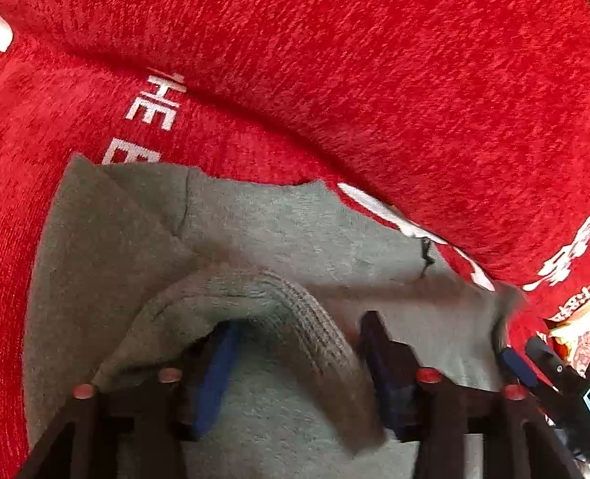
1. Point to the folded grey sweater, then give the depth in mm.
(248, 240), 155 millimetres
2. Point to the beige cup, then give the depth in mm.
not found
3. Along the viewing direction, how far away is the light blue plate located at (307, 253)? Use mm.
light blue plate not found
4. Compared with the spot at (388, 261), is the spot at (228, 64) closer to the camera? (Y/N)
Y
